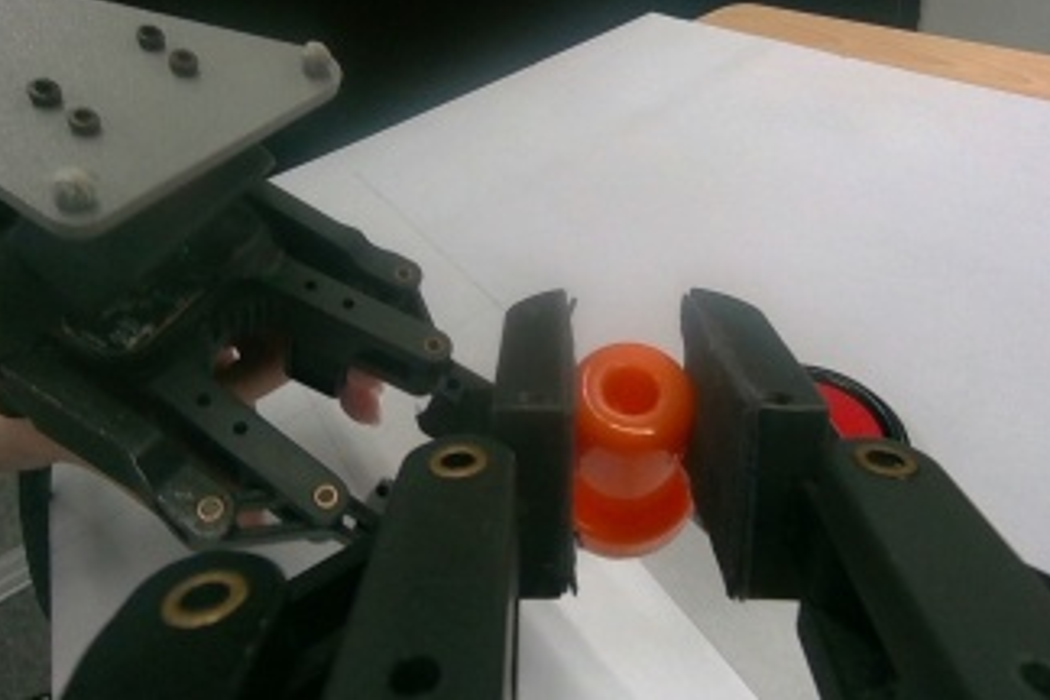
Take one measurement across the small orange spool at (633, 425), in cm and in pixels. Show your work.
Actual span ≈ 3.0 cm
Edges: (633, 345), (633, 555)
Apparent span = 555 − 345 = 210 px
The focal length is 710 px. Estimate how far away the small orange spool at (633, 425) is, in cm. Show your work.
Distance from the camera = focal length × actual span / apparent span = 710 × 3.0 / 210 = 10.1 cm
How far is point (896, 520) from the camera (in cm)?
6.1
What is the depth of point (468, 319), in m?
0.32
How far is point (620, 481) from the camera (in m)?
0.10
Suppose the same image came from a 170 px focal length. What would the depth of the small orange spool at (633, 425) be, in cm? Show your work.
Distance from the camera = focal length × actual span / apparent span = 170 × 3.0 / 210 = 2.4 cm
